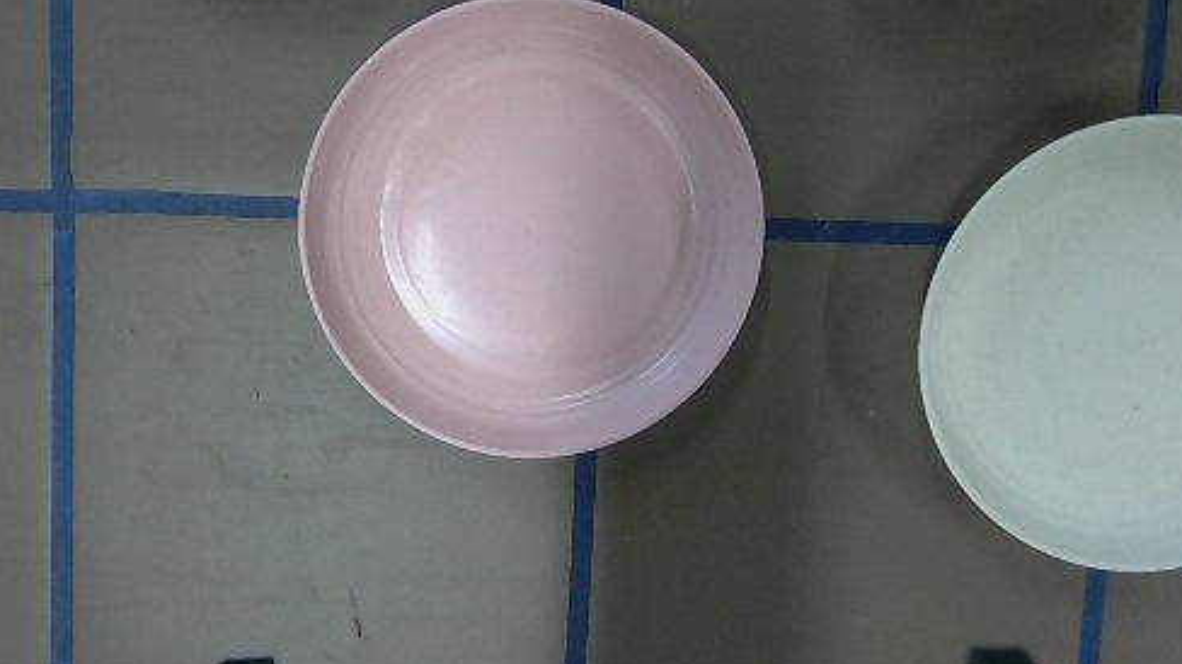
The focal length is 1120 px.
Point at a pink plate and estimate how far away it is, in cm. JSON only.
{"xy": [531, 224], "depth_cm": 50.3}
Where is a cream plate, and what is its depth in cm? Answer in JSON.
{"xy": [1115, 338], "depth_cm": 50.4}
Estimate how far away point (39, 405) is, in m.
0.513
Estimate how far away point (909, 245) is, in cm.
50.6
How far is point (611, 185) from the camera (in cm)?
50.0
